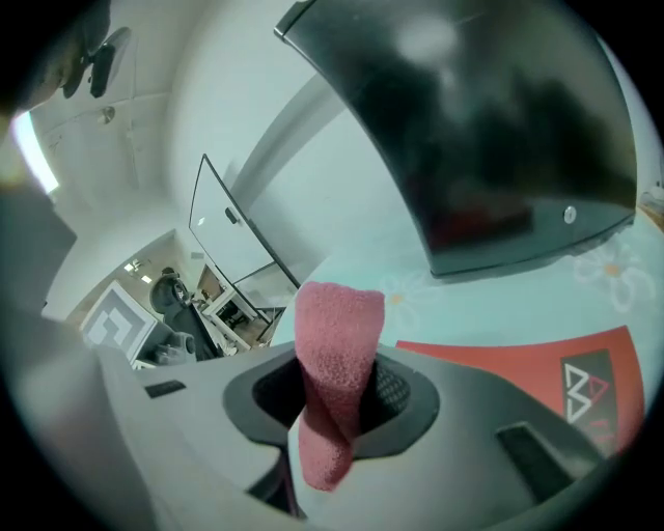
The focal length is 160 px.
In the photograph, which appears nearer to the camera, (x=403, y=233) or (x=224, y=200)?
(x=403, y=233)

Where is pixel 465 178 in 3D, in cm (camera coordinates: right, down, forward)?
(14.0, -8.9, 12.4)

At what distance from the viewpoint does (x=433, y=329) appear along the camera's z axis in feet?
0.582

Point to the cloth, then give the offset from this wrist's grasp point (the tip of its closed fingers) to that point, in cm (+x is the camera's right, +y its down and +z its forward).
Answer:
[334,354], offset (0.8, -1.2, -4.2)

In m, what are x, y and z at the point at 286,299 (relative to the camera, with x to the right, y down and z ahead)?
(-0.565, 0.450, 1.842)

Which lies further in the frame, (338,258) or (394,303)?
(338,258)

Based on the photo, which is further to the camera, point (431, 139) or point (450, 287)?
point (450, 287)

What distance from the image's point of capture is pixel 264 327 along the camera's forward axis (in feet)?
7.117

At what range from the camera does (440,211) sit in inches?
6.27

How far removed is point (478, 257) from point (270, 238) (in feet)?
4.587

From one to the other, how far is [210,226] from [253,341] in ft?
5.446

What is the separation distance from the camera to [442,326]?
0.172m

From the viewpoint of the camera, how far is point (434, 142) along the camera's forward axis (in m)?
0.120

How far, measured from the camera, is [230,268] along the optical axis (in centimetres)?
145.4

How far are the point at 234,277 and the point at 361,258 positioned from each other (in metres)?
1.591

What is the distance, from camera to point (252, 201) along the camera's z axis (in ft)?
3.829

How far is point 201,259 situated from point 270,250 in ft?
7.655

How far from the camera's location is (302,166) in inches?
33.01
